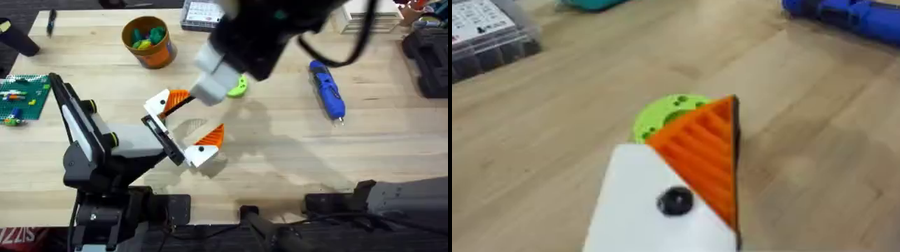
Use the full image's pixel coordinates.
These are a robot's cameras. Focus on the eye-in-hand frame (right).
Camera distance of the spot at [619, 188]?
14.0 centimeters
Is the spot at [802, 143] more in the foreground than the spot at [516, 107]?
yes
how far behind the spot at [685, 205], depth-wise, is the spot at [727, 50]?
40.1 centimeters
